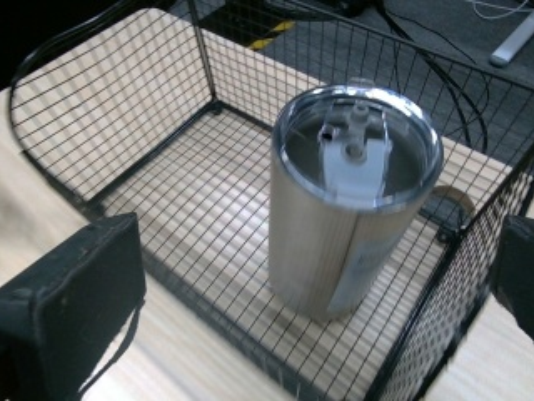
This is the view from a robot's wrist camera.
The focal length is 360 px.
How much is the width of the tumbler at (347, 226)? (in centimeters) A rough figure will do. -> 9cm
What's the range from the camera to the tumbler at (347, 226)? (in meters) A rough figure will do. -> 0.18m
